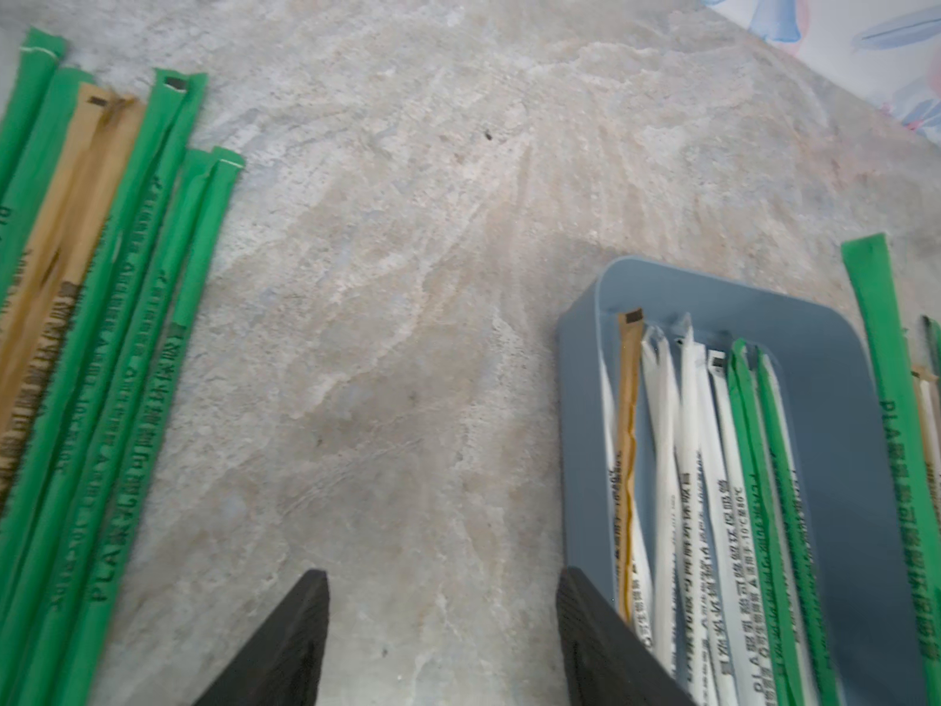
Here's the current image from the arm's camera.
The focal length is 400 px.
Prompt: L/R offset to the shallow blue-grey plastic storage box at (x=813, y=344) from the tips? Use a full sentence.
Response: The left-right offset of the shallow blue-grey plastic storage box with respect to the end effector is 0.219 meters to the right.

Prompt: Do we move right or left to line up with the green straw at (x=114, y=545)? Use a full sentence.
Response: From the hand's current position, the green straw at (x=114, y=545) is to the left.

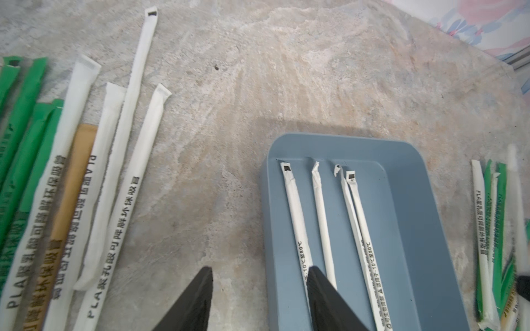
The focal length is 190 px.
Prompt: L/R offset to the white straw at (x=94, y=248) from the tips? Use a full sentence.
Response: The left-right offset of the white straw at (x=94, y=248) with respect to the end effector is 0.118 meters to the left.

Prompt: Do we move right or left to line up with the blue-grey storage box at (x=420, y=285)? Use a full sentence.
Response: From the hand's current position, the blue-grey storage box is to the right.

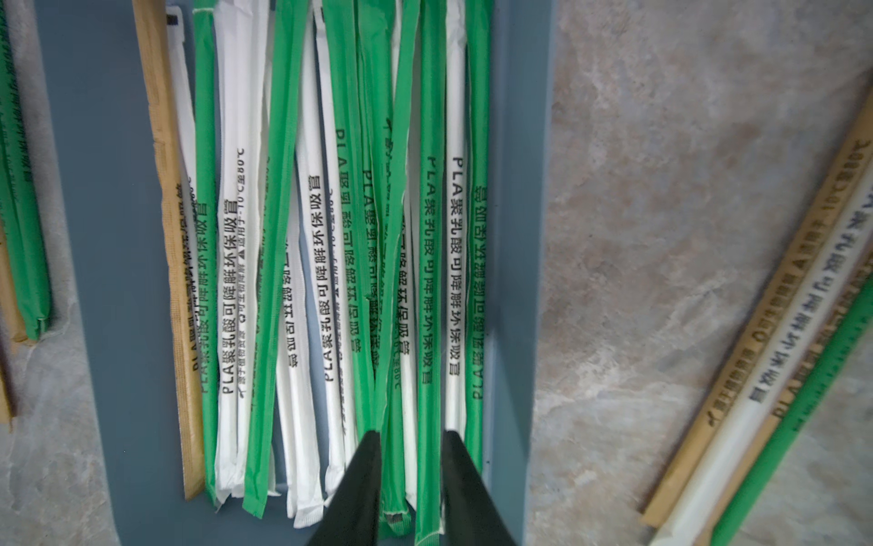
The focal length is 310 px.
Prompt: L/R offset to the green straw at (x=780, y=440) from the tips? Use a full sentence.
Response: The left-right offset of the green straw at (x=780, y=440) with respect to the end effector is 0.149 meters to the right.

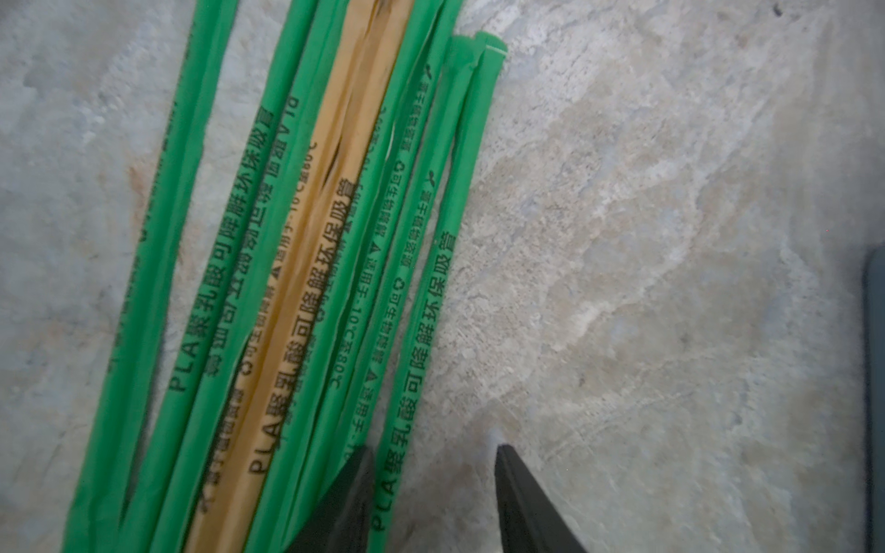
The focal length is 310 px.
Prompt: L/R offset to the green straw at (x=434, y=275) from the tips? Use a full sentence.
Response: The left-right offset of the green straw at (x=434, y=275) with respect to the end effector is 0.001 meters to the left.

